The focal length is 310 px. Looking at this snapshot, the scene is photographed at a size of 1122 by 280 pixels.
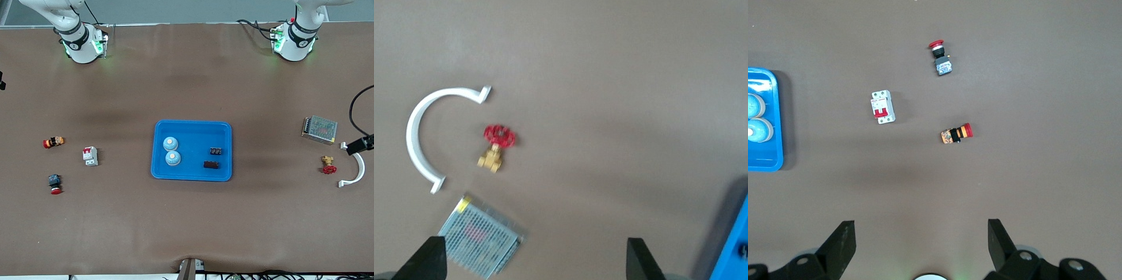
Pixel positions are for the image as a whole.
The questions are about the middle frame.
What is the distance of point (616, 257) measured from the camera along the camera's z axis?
547mm

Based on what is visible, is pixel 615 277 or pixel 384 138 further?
pixel 615 277

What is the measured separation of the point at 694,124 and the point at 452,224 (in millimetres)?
433

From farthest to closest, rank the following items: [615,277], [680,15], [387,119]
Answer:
[615,277] → [387,119] → [680,15]

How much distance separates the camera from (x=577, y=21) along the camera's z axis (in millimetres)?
482

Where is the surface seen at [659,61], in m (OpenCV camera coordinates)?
(0.157, -0.126, 0.491)

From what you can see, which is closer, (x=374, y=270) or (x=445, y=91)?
(x=445, y=91)

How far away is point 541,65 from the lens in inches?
19.45

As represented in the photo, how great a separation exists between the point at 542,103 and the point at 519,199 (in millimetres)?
170

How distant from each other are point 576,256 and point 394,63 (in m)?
0.453

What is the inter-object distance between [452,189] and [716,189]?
17.84 inches

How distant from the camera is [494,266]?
0.521 meters

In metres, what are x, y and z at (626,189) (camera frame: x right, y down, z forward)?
(0.111, 0.084, 0.526)

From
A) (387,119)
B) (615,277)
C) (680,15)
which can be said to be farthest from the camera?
(615,277)

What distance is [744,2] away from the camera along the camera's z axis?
1.559 ft

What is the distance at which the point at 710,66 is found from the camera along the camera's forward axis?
0.491 m

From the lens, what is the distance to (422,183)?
0.529m

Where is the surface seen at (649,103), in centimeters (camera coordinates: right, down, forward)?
(14.5, -5.9, 50.2)

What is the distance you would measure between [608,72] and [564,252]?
322 millimetres

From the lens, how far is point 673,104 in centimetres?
50.2

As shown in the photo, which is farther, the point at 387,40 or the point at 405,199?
the point at 405,199

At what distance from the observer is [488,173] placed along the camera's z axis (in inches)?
20.67

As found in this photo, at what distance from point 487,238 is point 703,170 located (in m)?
0.379
